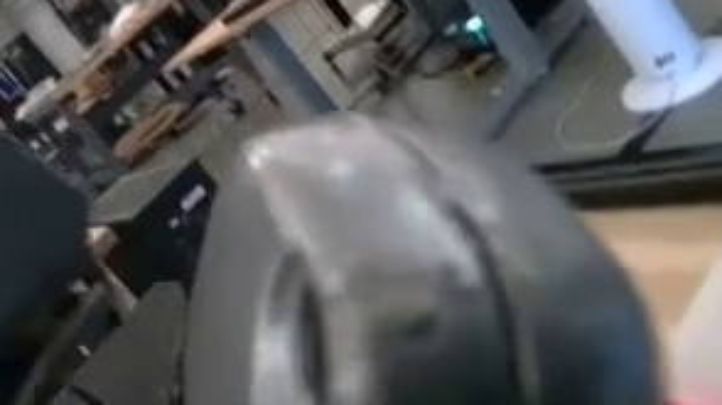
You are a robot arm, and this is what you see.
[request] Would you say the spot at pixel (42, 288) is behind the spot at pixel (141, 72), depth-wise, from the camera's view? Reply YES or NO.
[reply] NO
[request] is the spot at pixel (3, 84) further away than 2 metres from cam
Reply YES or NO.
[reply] YES
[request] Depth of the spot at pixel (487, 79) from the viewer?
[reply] Around 3.16 metres
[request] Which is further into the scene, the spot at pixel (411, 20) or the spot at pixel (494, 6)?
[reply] The spot at pixel (411, 20)
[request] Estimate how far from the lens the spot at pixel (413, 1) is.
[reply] Around 3.69 metres
